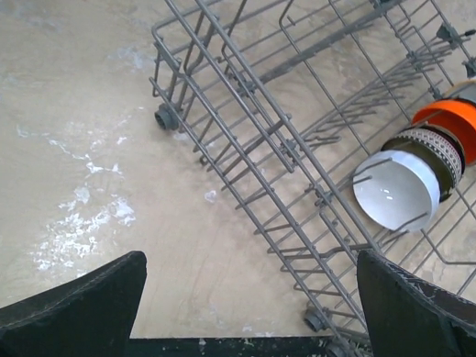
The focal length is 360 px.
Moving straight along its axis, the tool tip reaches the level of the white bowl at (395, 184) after 27cm.
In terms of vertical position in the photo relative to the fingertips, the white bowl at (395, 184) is further up.
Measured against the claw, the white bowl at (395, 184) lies right.
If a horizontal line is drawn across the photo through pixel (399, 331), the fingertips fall above it.
